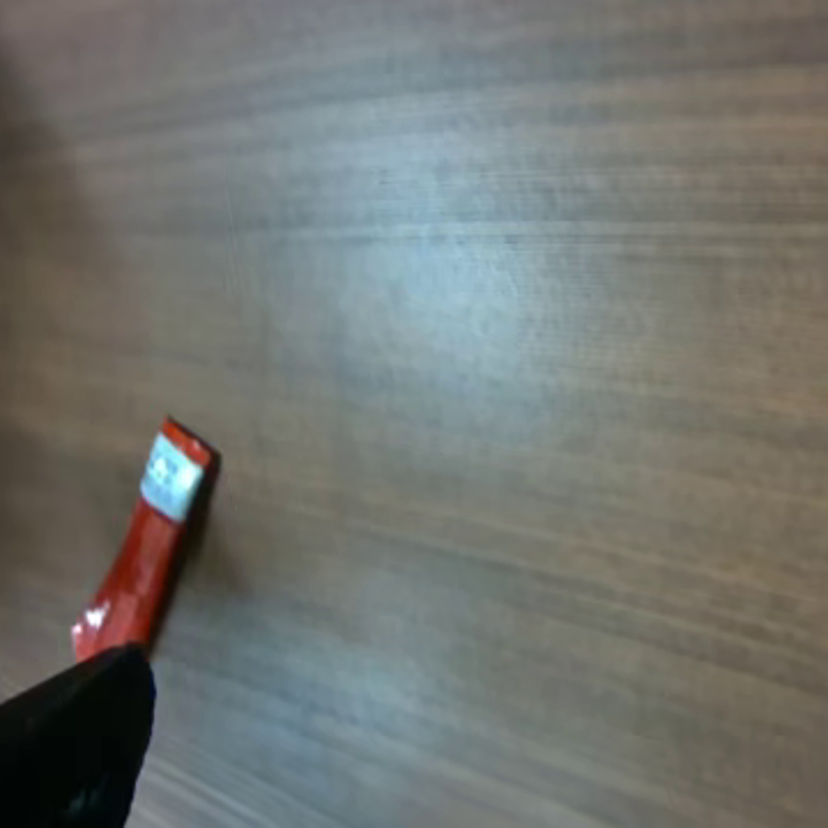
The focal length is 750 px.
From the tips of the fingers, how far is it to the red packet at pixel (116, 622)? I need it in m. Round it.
about 0.28 metres
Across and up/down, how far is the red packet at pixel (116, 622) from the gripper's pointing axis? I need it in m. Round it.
0.17 metres left, 0.14 metres down
